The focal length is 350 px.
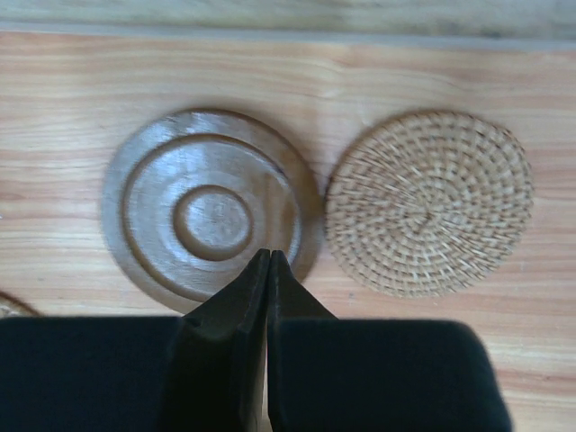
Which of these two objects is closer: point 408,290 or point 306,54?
point 306,54

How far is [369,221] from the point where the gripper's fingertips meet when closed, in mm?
55

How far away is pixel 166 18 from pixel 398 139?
0.368ft

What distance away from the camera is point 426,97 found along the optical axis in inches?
6.06

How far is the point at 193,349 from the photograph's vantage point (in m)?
0.04

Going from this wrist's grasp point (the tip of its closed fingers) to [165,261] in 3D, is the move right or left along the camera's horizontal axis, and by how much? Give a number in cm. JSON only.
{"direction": "left", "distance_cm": 5.5}

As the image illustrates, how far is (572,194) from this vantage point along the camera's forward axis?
0.553 ft

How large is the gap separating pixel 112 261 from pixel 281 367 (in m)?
0.19

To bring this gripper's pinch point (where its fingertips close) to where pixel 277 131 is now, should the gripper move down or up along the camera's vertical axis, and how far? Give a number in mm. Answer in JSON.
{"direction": "up", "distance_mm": 57}

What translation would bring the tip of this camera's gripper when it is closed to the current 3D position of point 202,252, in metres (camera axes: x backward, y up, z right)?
(-0.030, 0.000, -0.036)

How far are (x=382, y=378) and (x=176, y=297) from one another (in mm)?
173

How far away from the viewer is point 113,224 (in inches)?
6.99

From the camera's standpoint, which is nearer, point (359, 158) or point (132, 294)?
point (359, 158)

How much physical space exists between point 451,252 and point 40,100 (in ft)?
0.69

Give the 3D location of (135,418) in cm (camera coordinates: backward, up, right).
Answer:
(-2.8, -1.6, -1.2)

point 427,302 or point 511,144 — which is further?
point 427,302

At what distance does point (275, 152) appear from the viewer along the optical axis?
15.8 centimetres

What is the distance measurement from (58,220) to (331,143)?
5.76 inches

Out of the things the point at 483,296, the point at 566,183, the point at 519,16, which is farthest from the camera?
the point at 483,296

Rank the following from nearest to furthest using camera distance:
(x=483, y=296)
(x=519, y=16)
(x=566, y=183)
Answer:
(x=519, y=16) → (x=566, y=183) → (x=483, y=296)

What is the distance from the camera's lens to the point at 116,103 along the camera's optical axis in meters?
0.16

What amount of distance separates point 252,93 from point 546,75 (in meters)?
0.13

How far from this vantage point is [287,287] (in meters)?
0.10

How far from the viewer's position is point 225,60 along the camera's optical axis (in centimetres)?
15.1

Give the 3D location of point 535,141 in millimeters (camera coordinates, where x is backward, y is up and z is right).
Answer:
(-160, 33, 115)

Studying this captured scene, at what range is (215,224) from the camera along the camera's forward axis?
17.3 cm

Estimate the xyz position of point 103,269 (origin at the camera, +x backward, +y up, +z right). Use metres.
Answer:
(-0.193, -0.031, -0.101)
